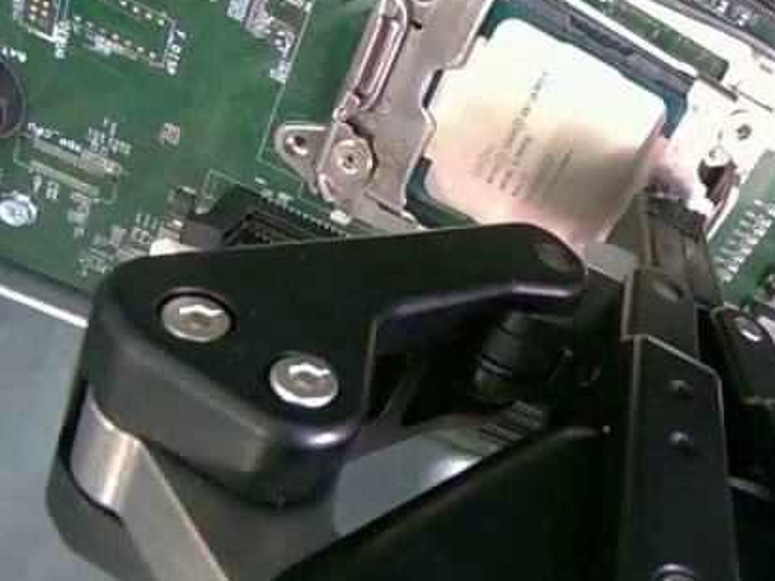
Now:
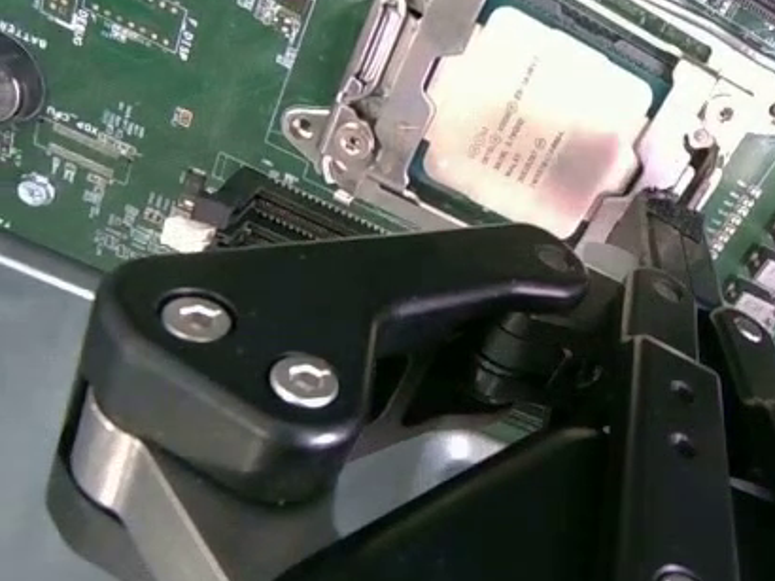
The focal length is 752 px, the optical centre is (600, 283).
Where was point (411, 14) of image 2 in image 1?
[412, 25]
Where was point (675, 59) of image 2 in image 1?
[690, 74]
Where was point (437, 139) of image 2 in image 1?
[440, 157]
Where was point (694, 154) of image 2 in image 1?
[709, 172]
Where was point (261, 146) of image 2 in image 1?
[254, 164]
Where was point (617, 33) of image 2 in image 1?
[629, 46]
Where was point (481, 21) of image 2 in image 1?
[485, 34]
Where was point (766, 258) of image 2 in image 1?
out of view
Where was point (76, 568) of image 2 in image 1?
out of view
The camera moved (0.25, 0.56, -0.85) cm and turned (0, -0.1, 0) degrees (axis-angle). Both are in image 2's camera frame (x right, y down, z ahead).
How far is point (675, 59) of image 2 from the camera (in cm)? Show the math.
Match in image 1: (690, 74)
Lens distortion: small
Corrected for the turn = (690, 74) rotated by (0, 0.1, 0) degrees = (691, 74)
Shift in x = 691 - 675 = 16 px
Pixels from centre = 691 - 600 = 91 px
Depth = (focal length * move right - pixels from centre * move ahead) / shift = (752 * 0.25 - 91 * (-0.85)) / 16 = (188 - (-77.35)) / 16 = 265.35 / 16 = 16.6 cm
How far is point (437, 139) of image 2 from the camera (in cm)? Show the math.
Match in image 1: (440, 157)
Lens distortion: small
Corrected for the turn = (440, 157) rotated by (0, 0.1, 0) degrees = (441, 157)
Shift in y = 157 - 139 = 18 px
Pixels from centre = 157 - 283 = -126 px
Depth = (focal length * move down - pixels from centre * move ahead) / shift = (752 * 0.56 - (-126) * (-0.85)) / 18 = (421.12 - 107.1) / 18 = 314.02 / 18 = 17.4 cm
